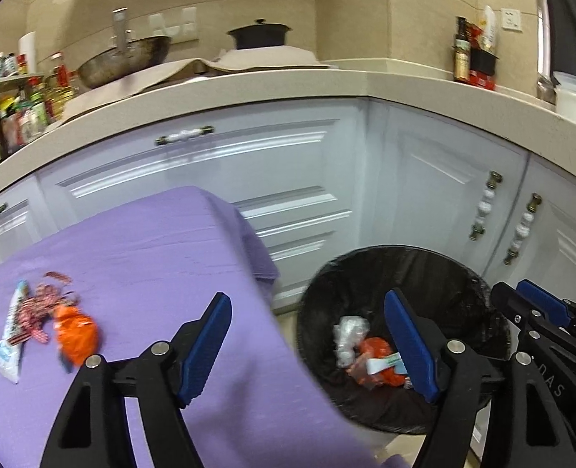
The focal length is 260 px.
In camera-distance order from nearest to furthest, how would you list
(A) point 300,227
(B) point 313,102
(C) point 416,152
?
1. (C) point 416,152
2. (B) point 313,102
3. (A) point 300,227

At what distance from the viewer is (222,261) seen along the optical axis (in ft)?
0.830

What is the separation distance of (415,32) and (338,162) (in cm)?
48.4

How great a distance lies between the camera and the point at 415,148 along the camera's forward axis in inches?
17.46

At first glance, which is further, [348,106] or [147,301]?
[348,106]

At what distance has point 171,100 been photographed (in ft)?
1.288

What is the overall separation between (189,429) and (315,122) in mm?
565

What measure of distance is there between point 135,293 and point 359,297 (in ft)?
1.053

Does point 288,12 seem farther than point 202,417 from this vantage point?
Yes

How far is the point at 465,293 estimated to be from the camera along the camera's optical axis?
0.992 ft

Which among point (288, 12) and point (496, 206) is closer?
point (496, 206)

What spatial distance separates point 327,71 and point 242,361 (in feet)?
1.716

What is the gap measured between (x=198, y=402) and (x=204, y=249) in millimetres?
166

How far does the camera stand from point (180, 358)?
0.236 feet

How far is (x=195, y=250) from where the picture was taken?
10.54 inches

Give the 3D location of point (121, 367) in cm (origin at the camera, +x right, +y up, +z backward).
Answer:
(-6.1, -4.8, -6.9)

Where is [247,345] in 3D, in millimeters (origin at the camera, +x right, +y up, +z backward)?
(-31, -81, -174)

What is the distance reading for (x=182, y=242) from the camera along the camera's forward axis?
28.1 centimetres

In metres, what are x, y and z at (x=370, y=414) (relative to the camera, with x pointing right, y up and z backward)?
(0.074, -0.172, -0.188)

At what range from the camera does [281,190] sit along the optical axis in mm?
600

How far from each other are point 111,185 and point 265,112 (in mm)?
367

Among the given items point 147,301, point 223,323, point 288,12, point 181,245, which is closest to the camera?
point 223,323

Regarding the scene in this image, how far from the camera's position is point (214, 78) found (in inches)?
15.62
